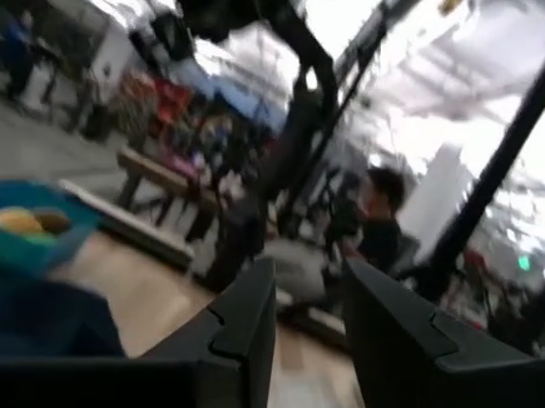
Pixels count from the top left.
(1) Check which of the point at <211, 338> and the point at <450, 259> is farther from the camera.
Solution: the point at <450, 259>
(2) Is the point at <82, 74> at less than 990 cm from the camera? Write 1 for yes and 0 for no.
Solution: 1
(3) What distance is the point at <189, 175> from the camera at (centimetres)?
Solution: roughly 199 cm
(4) Between the point at <461, 75> and the point at <82, 74>, what's the distance (centimetres)?
Solution: roughly 395 cm
(5) Estimate how far from the lens the point at <479, 34> is. Give it in centimetres.
Solution: roughly 330 cm
(6) What is the depth value of the point at <372, 328> (centimetres)?
Solution: roughly 8 cm
(7) Please compute the straight-line distance between the point at <479, 34> and the point at <211, 338>. Give it in centimetres.
Solution: roughly 392 cm
